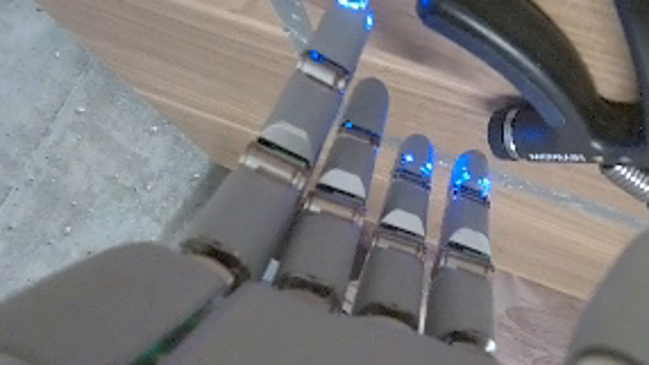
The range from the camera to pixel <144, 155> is 55.7cm.
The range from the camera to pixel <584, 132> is 17.3cm.
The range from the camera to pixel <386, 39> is 22.5cm.
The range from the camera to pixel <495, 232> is 40.6cm.
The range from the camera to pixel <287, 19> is 25.2cm.
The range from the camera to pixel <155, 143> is 56.8cm.
